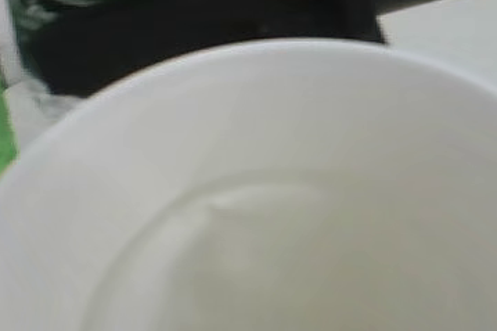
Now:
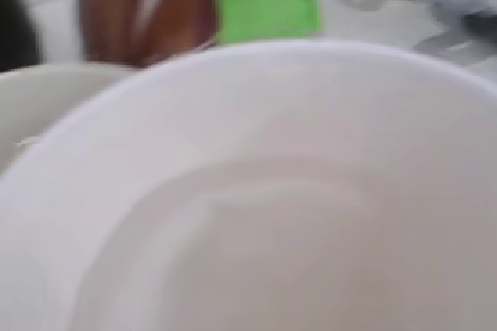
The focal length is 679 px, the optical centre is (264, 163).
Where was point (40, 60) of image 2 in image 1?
out of view
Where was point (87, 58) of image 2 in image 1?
out of view
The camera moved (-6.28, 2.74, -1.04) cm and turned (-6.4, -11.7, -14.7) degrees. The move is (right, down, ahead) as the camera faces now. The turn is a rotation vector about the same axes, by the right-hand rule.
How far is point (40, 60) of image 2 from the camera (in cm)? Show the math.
In image 1: out of view, so can't triangulate
Depth by eye ≈ 34.4 cm
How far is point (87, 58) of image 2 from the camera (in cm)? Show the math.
In image 1: out of view, so can't triangulate
Depth by eye ≈ 26.9 cm
